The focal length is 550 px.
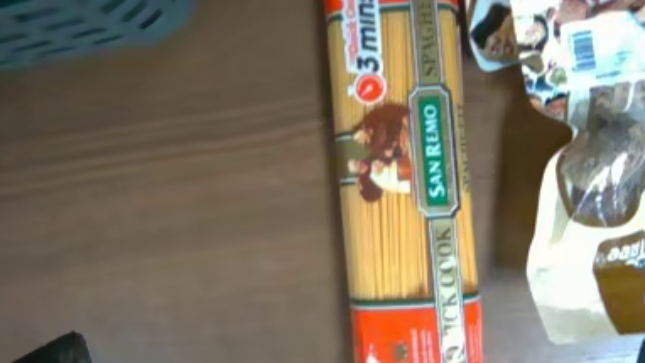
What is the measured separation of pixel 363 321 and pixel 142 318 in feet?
0.521

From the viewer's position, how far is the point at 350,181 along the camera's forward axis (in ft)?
1.125

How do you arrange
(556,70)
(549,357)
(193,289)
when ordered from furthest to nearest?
(193,289), (549,357), (556,70)

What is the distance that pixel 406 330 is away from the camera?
331 mm

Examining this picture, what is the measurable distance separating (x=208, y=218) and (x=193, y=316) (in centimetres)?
6.8

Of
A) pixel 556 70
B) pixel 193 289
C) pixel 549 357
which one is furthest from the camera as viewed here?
pixel 193 289

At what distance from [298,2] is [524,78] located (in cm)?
16.3

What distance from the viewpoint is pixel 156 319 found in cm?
39.1

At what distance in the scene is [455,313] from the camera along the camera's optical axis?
32.8 cm

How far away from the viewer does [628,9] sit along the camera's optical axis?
0.300 m

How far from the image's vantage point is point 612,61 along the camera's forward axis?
30.6 centimetres

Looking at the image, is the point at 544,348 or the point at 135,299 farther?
the point at 135,299

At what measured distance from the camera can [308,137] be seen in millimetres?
377

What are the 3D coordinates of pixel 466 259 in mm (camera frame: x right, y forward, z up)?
(89, 331, -47)

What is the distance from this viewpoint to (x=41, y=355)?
0.282ft

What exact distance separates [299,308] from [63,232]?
0.177 meters

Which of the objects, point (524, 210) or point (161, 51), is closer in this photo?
point (524, 210)

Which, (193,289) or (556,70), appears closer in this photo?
(556,70)

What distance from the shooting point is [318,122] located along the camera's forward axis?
37.6 centimetres

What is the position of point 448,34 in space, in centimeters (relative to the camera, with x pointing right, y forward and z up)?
(7.9, 33.4, 9.2)

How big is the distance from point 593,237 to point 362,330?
151 millimetres

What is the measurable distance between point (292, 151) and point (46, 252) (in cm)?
19.0

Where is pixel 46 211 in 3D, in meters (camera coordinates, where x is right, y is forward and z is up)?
(-0.195, 0.404, -0.021)
